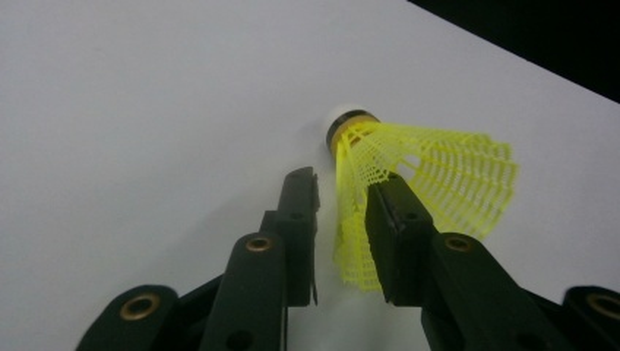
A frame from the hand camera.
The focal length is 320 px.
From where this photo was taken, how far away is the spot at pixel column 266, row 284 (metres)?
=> Approximately 0.060 m
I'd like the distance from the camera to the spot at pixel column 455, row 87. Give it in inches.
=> Approximately 8.7 in
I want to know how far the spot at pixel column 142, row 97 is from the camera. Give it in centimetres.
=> Approximately 16.1 cm
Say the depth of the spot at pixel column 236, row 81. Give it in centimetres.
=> Approximately 18.4 cm
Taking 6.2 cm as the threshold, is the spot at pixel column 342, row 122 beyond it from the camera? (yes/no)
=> Yes
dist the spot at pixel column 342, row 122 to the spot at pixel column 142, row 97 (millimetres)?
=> Approximately 107 mm
